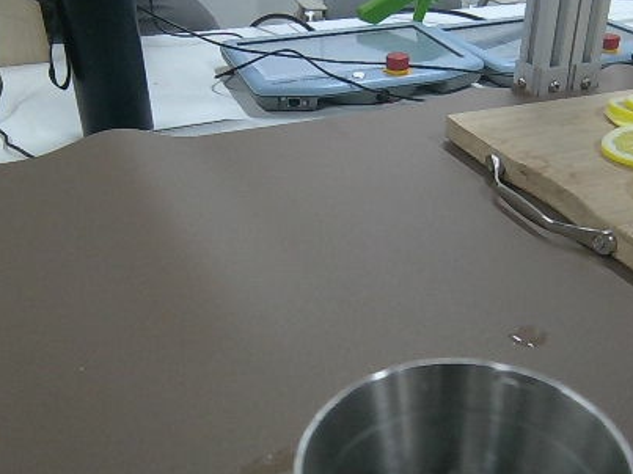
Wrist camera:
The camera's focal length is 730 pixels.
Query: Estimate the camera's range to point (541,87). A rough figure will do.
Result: 0.57 m.
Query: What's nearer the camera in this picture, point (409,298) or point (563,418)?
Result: Point (563,418).
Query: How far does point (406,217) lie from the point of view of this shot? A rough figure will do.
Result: 0.41 m.
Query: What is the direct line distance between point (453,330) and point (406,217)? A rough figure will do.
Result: 0.11 m.
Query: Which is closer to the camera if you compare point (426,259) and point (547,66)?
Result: Point (426,259).
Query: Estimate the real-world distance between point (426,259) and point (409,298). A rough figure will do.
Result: 0.04 m.
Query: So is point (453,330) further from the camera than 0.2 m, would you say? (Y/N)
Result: Y.
